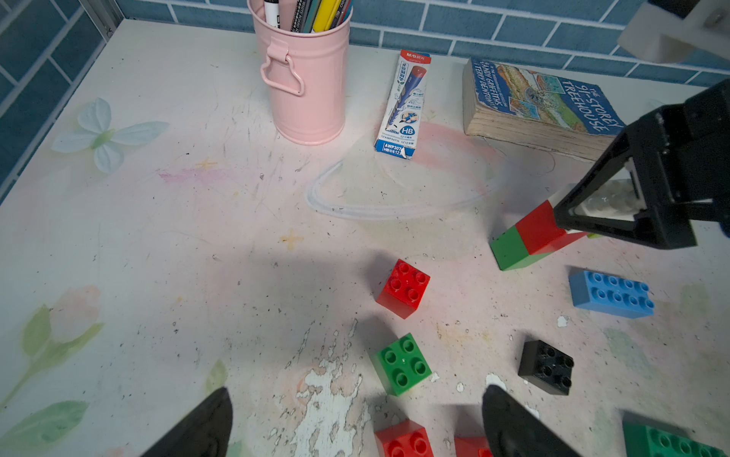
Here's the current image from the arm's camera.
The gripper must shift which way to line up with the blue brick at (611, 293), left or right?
right

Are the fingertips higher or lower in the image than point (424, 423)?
higher

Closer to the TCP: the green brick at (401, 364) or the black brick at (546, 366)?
the green brick

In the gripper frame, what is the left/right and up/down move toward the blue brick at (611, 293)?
right 25.1 cm, then down 6.6 cm

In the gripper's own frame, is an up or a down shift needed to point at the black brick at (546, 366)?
down

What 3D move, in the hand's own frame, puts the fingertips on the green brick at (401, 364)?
right 3.4 cm, then down 7.6 cm, then forward 7.3 cm

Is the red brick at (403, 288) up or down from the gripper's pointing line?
down

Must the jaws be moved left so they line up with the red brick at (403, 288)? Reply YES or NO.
NO

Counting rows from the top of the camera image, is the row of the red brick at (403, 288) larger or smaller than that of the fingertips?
smaller

